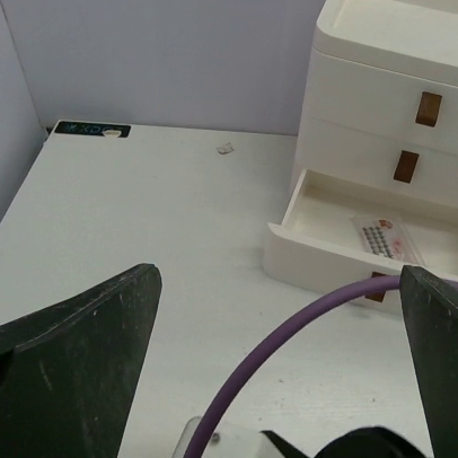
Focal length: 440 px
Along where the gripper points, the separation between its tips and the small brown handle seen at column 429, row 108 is 0.299m.
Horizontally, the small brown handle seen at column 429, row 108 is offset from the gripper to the right.
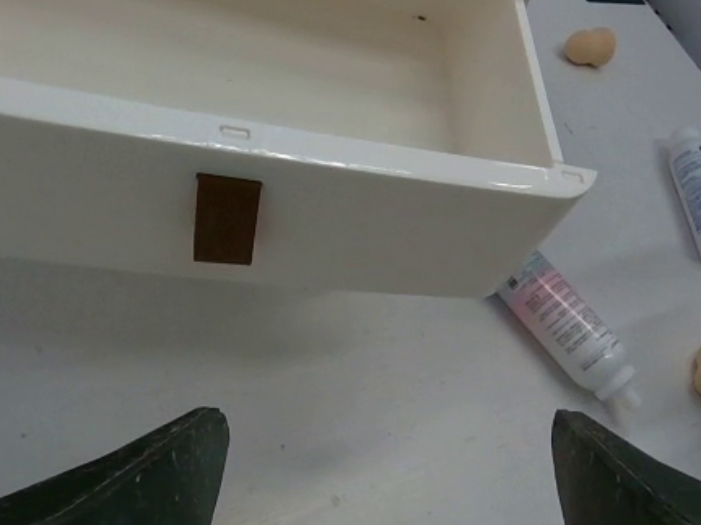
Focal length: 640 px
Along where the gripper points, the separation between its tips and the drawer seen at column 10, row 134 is 0.080m.
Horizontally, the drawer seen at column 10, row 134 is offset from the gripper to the left.
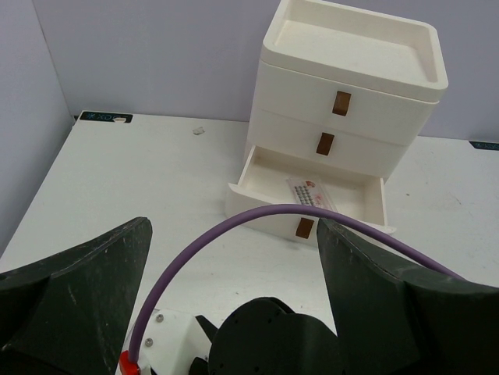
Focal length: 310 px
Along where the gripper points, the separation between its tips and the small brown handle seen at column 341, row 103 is 0.300m.
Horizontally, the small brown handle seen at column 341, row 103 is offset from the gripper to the right.
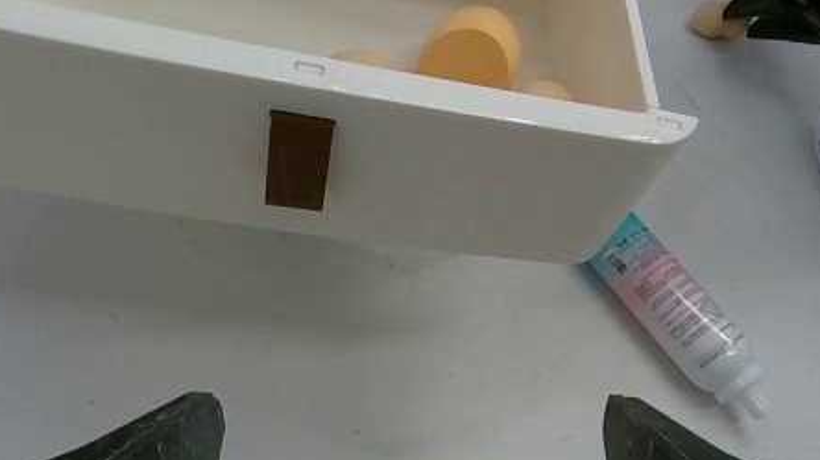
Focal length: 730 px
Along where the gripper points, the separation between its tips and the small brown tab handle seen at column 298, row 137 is 0.111m.
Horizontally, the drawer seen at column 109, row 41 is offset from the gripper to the left.
